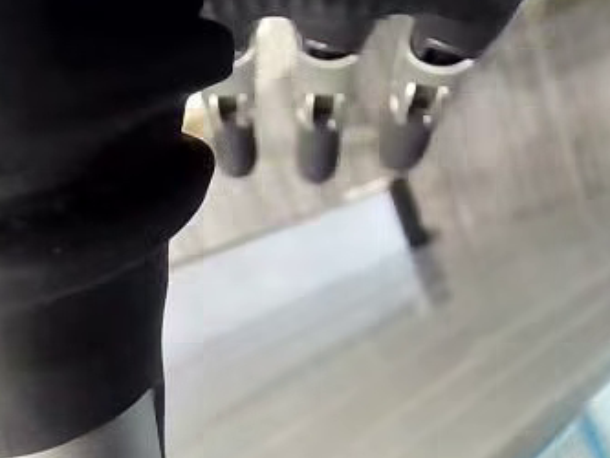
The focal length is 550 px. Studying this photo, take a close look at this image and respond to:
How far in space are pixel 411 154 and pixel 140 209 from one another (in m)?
0.152

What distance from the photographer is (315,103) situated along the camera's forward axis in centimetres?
16.8

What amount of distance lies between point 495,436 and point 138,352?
0.184 metres

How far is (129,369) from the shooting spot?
0.068 m

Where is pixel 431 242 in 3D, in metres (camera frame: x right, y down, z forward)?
(0.206, 0.021, 0.899)

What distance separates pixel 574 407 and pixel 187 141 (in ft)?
0.671

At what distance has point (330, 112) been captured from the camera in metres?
0.171

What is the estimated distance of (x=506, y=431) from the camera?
21.5cm

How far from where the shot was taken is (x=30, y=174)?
0.167ft

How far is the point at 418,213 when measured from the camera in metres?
0.948

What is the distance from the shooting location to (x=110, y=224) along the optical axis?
0.184 feet

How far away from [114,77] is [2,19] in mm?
10

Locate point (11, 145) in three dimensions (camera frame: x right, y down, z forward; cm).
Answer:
(-2.5, -0.7, 4.7)

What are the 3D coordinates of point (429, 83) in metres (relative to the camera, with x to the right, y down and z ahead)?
(0.034, -0.040, 0.152)

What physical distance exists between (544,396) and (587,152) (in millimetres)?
576

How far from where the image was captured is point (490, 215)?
86.8 centimetres

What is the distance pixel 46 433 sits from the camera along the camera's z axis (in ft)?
0.205
